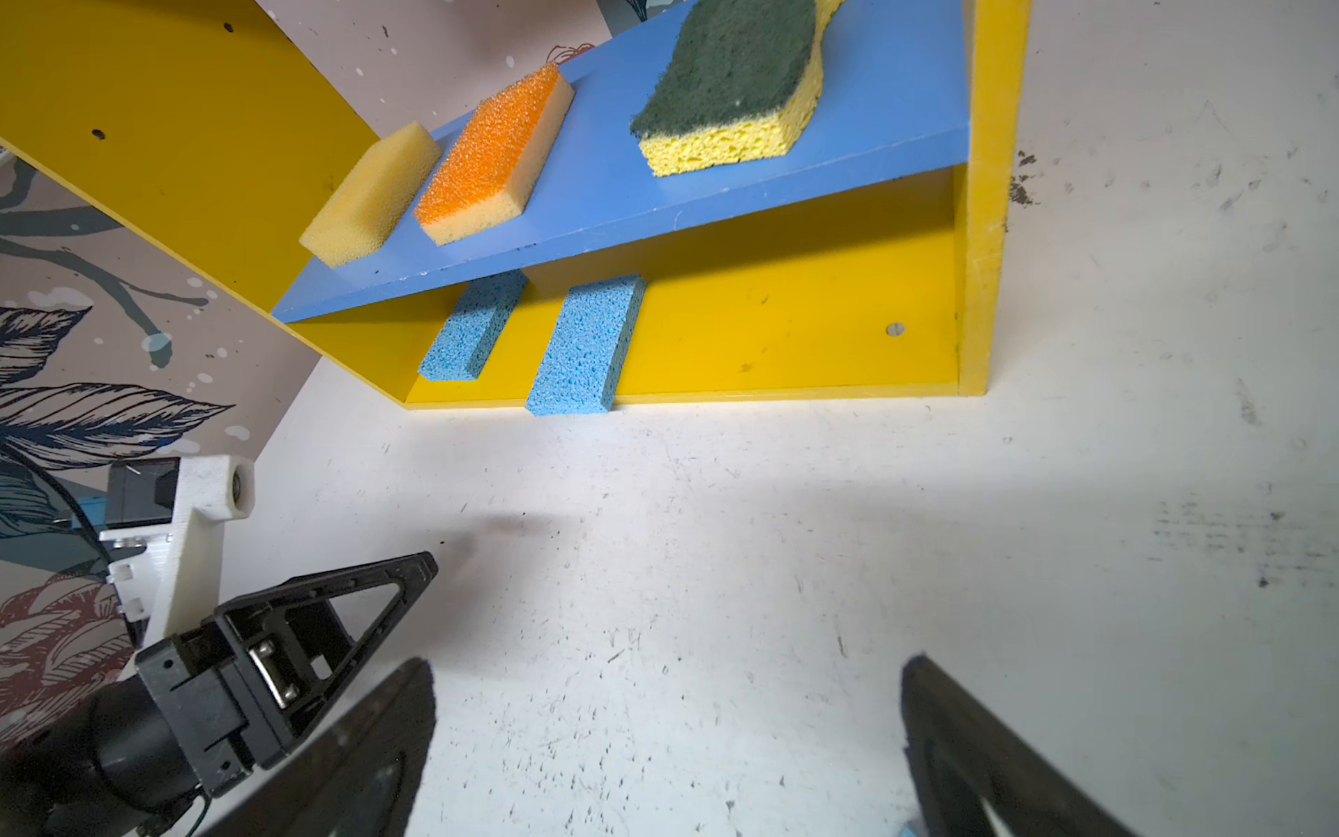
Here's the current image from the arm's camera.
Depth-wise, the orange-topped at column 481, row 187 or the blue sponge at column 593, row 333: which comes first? the orange-topped
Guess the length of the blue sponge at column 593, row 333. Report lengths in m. 0.116 m
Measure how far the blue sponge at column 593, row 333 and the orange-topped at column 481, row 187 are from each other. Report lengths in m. 0.143 m
